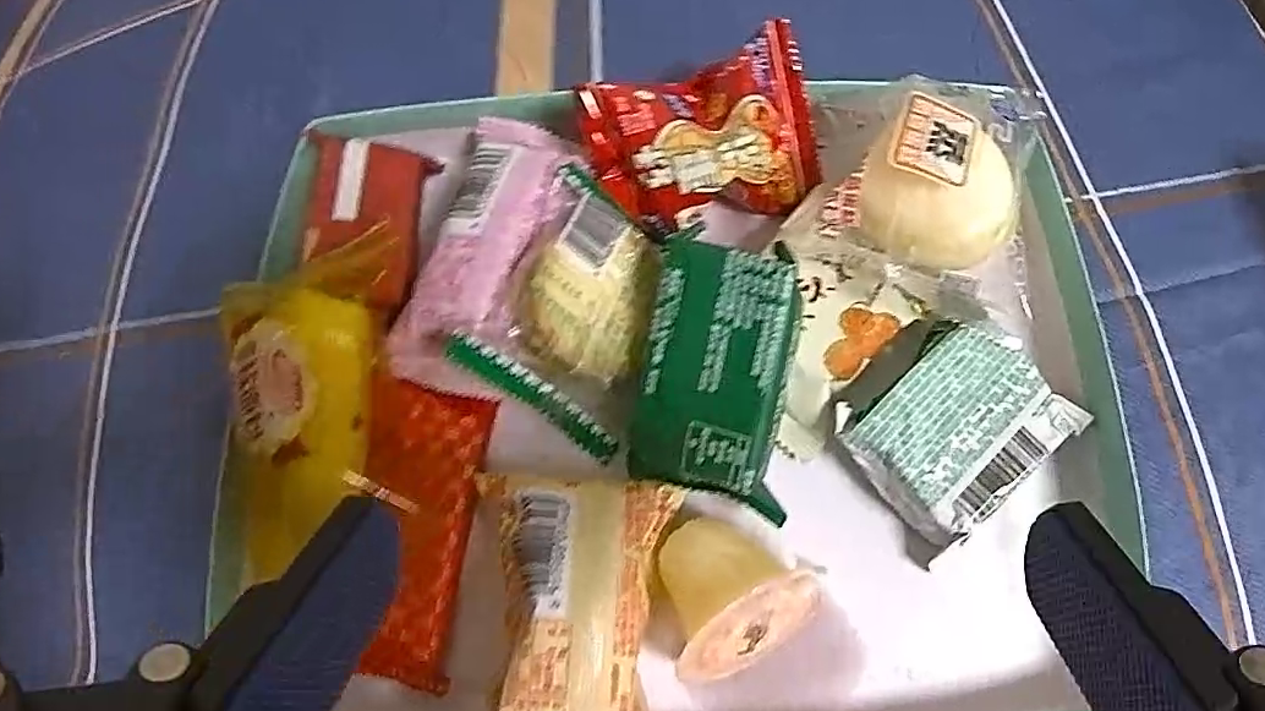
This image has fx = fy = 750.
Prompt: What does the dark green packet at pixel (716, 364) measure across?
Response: ~0.043 metres

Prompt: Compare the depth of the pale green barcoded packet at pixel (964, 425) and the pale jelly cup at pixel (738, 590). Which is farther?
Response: The pale green barcoded packet

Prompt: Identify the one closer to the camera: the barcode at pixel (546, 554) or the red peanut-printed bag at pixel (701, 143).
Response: The barcode

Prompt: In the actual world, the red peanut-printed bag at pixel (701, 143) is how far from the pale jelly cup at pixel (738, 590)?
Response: ~0.138 metres

